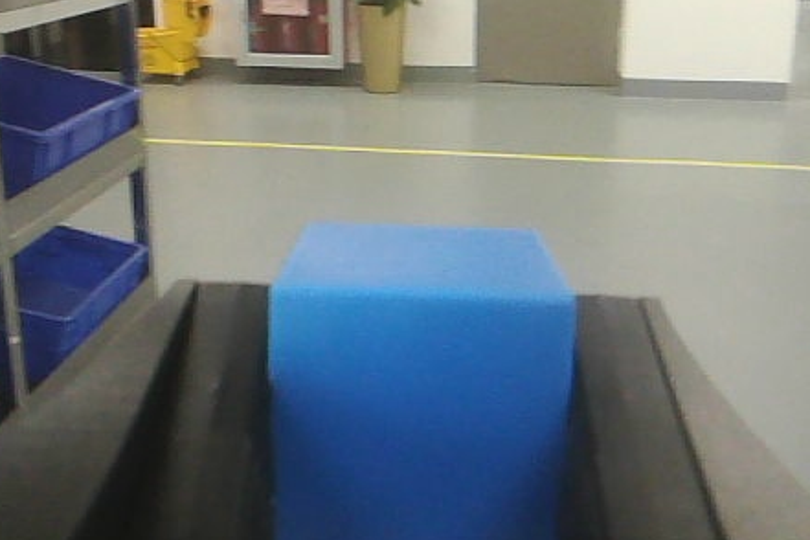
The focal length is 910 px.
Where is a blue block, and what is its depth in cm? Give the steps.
Location: (423, 337)
Opposite edges: (273, 398), (566, 407)
Size in the image = √((566 − 273)² + (407 − 398)²) = 293 px
Physical size ≈ 3.1 cm
Depth = focal length × physical size / size in the image = 910 × 3.1 / 293 = 9.6 cm
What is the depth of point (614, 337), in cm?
10.0
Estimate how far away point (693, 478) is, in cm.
8.0
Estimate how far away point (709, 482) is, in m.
0.08
